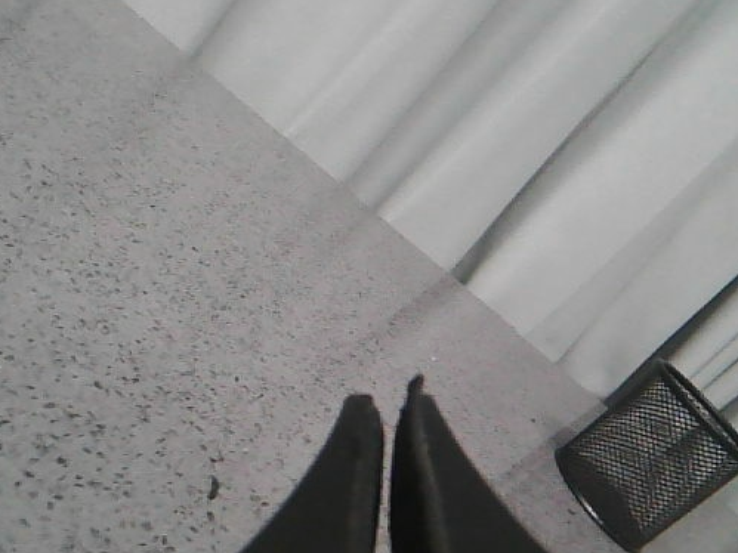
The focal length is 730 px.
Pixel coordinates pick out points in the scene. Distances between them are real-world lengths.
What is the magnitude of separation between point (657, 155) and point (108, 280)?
1.657 feet

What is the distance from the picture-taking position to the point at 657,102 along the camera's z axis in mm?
618

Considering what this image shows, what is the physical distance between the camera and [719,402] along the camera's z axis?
800 millimetres

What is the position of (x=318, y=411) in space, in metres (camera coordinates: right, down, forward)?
(-0.022, 0.058, 0.319)

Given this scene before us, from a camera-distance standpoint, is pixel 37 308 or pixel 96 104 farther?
pixel 96 104

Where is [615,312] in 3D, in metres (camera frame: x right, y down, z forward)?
(0.252, 0.037, 0.741)

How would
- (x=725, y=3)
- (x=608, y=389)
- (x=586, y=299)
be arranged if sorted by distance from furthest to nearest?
1. (x=608, y=389)
2. (x=586, y=299)
3. (x=725, y=3)

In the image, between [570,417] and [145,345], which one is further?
[570,417]

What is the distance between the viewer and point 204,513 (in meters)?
0.228

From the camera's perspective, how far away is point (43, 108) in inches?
13.28

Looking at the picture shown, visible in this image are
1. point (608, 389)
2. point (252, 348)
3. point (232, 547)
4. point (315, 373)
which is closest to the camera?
point (232, 547)

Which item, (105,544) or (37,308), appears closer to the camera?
(105,544)

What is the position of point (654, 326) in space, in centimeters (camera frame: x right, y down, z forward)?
(29.4, 5.1, 74.8)

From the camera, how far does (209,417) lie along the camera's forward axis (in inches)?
10.32

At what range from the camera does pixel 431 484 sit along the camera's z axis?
0.086 m

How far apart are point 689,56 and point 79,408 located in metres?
0.574

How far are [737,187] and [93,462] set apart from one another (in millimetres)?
648

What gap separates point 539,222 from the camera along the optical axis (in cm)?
66.3

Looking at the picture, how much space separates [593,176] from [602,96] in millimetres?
70

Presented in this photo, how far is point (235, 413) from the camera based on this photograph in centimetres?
27.5

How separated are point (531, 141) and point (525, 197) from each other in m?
0.063

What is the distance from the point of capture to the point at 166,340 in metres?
0.275

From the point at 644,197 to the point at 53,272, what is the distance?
525mm
